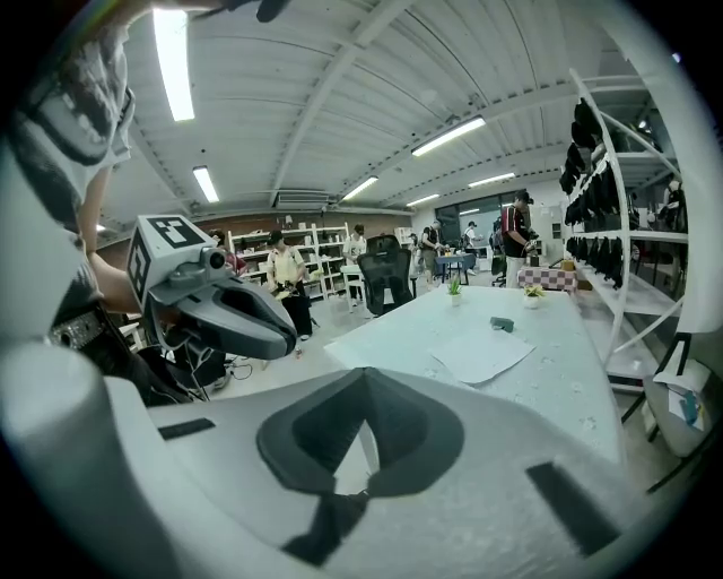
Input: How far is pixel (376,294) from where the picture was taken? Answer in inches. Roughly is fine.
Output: 70 inches.
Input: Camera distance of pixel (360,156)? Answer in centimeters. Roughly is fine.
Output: 291 centimeters.
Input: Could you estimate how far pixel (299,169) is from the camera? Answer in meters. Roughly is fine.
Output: 2.96 meters.
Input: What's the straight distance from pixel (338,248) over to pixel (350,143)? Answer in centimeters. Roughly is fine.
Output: 286 centimeters.
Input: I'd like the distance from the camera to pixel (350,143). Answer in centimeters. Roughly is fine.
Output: 243 centimeters.
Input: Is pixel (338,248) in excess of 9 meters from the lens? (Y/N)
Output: N.
